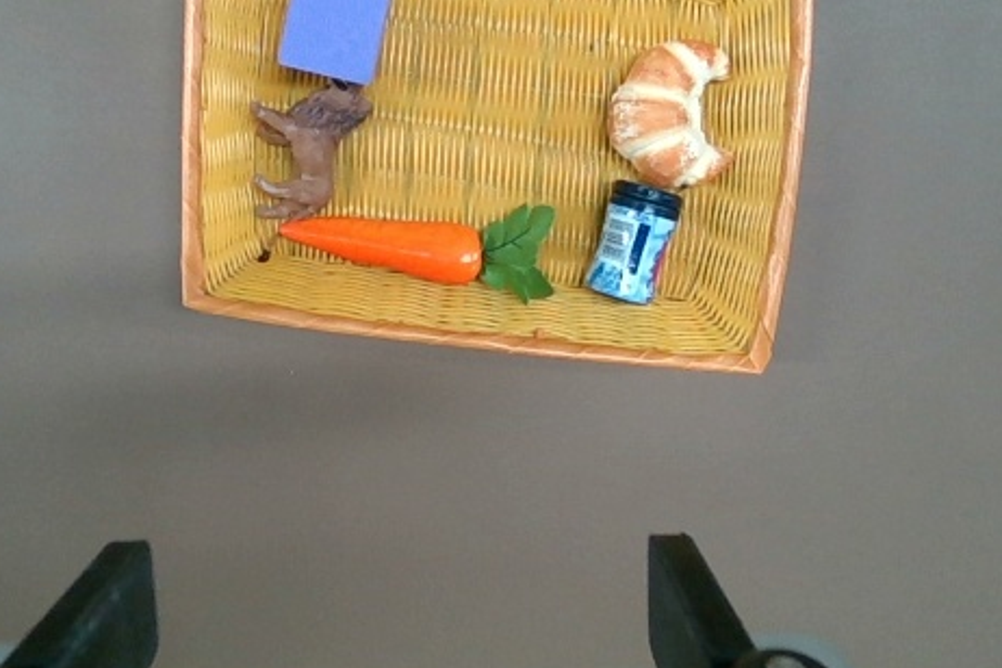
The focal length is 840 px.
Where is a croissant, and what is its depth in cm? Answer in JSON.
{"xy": [656, 109], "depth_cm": 54.9}
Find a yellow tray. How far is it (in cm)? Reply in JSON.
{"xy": [530, 1], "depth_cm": 58.3}
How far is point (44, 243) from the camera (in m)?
0.606
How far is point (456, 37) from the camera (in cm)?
58.6
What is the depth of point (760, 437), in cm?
62.1
